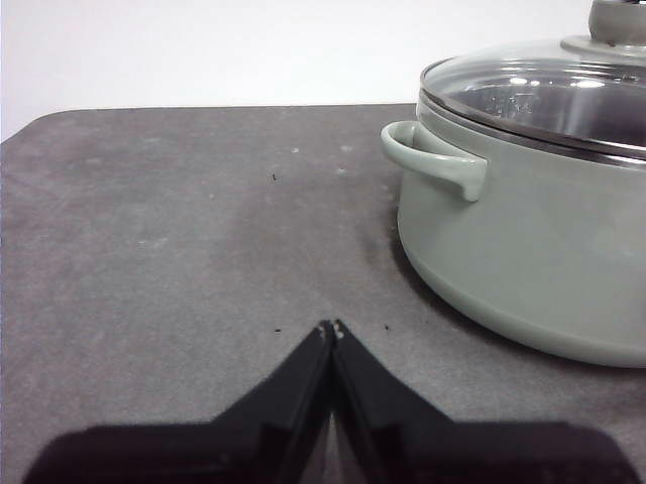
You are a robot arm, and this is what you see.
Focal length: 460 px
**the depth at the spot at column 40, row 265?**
roughly 36.0cm

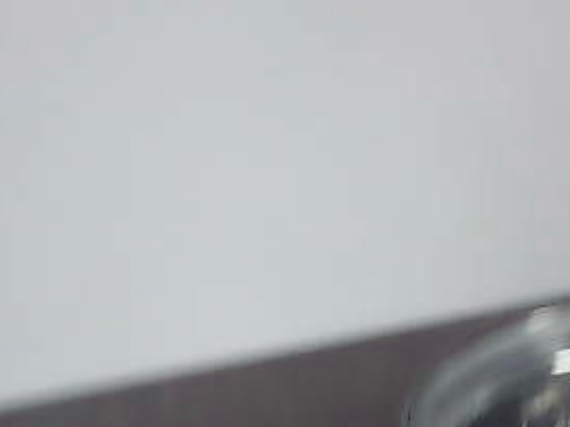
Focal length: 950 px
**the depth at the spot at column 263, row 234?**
roughly 82.1cm

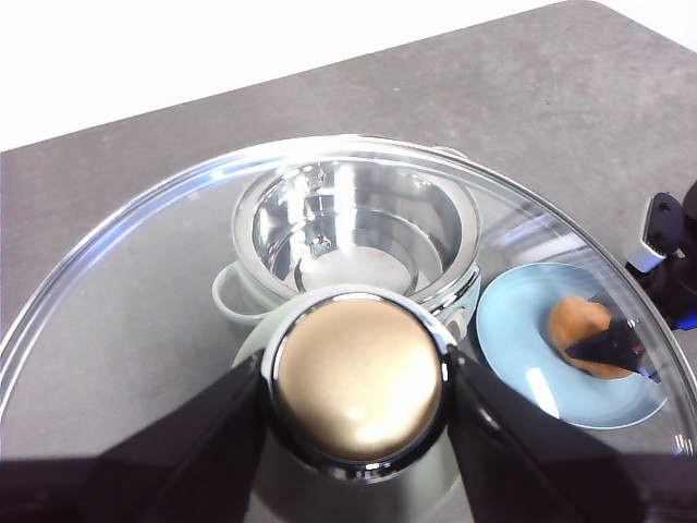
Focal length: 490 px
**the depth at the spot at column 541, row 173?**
roughly 70.8cm

